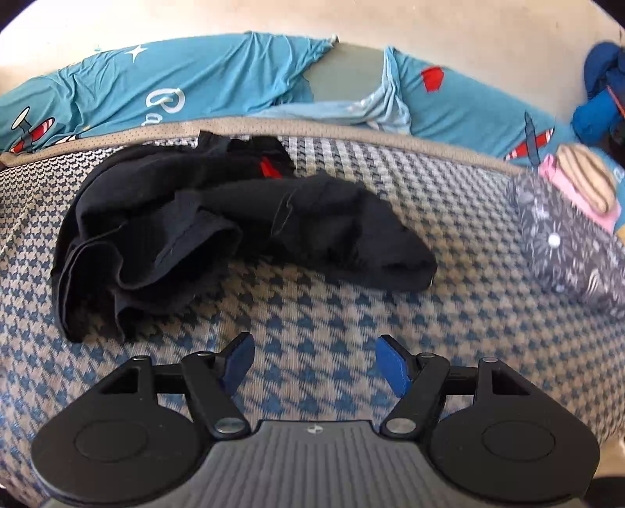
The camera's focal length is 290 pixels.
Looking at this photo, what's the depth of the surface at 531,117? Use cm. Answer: 46.0 cm
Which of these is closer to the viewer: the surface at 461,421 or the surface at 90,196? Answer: the surface at 461,421
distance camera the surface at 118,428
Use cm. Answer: 4.7 cm
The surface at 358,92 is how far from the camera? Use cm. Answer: 42.8 cm
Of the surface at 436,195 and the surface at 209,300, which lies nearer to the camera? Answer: the surface at 209,300
